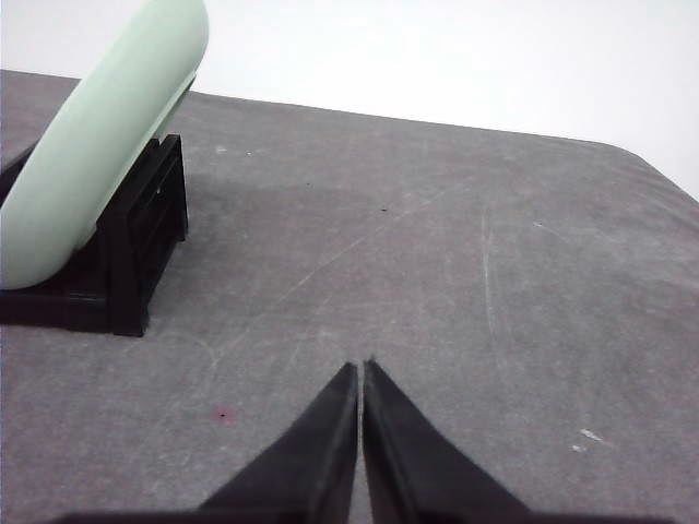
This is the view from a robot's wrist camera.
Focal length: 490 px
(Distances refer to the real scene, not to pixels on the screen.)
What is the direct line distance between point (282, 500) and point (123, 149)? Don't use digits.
one hundred ninety-four millimetres
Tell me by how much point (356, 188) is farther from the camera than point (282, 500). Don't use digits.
four hundred twenty-two millimetres
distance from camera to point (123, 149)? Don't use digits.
two hundred seventeen millimetres
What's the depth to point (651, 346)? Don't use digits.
three hundred thirty-nine millimetres
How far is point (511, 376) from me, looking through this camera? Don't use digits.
two hundred ninety-seven millimetres
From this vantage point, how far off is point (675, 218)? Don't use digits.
five hundred thirty-one millimetres
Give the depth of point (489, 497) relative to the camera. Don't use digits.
sixty-eight millimetres
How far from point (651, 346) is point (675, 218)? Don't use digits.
two hundred fifty-nine millimetres
